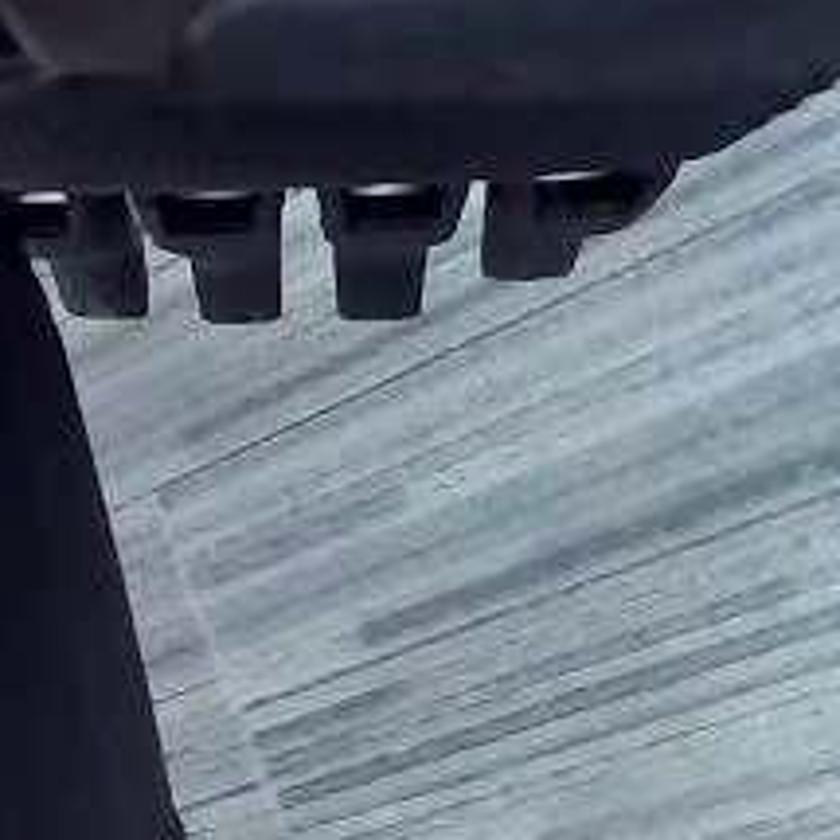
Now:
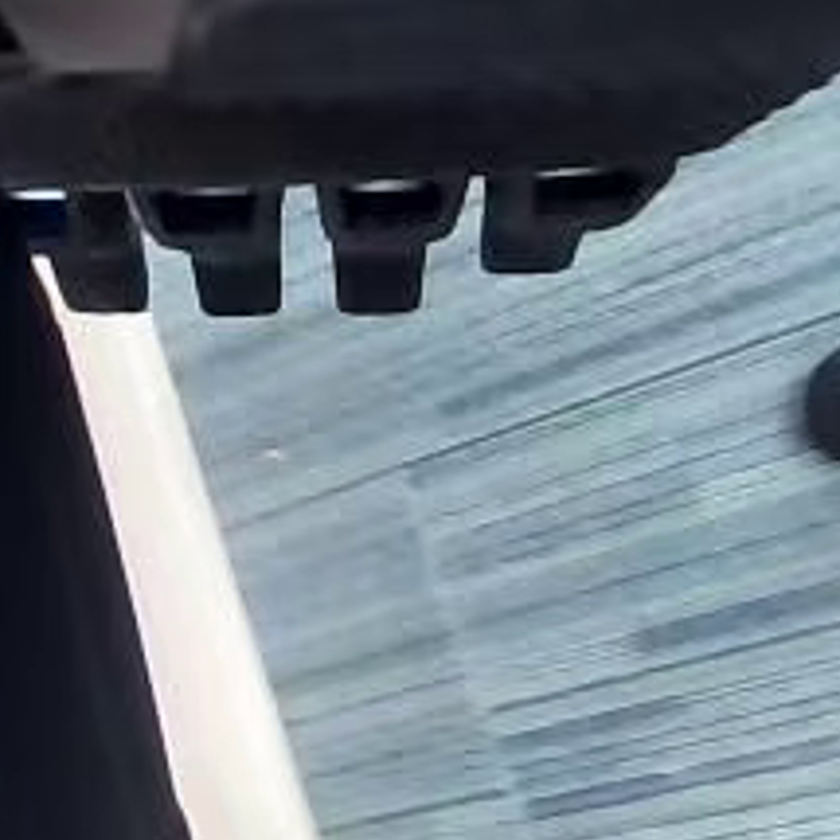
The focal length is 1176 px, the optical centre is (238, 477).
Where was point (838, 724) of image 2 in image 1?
[532, 696]
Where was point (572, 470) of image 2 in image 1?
[297, 483]
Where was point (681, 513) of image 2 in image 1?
[389, 515]
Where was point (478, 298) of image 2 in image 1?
[209, 332]
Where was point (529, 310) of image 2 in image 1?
[252, 340]
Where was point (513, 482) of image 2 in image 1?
[249, 497]
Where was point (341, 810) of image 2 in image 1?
hidden
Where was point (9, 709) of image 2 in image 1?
on the gripper
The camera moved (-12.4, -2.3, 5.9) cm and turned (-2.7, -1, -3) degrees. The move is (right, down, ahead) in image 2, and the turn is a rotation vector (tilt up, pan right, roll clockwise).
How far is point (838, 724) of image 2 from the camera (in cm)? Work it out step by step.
Match in image 1: (532, 696)
Lens distortion: small
Without the rotation = (532, 696) rotated by (2.7, 1, 3) degrees = (541, 655)
Disparity in x = 541 - 838 = -297 px
Pixels from centre = 541 - 238 = 303 px
Depth = (focal length * move right - pixels from centre * move ahead) / disparity = (1176 * (-12.4) - 303 * 5.9) / (-297) = (-14582.4 - 1787.7) / (-297) = -16370.1 / (-297) = 55.1 cm
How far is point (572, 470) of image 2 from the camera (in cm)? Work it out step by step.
Match in image 1: (297, 483)
Lens distortion: small
Without the rotation = (297, 483) rotated by (2.7, 1, 3) degrees = (319, 431)
Disparity in x = 319 - 572 = -253 px
Pixels from centre = 319 - 238 = 81 px
Depth = (focal length * move right - pixels from centre * move ahead) / disparity = (1176 * (-12.4) - 81 * 5.9) / (-253) = (-14582.4 - 477.9) / (-253) = -15060.3 / (-253) = 59.5 cm
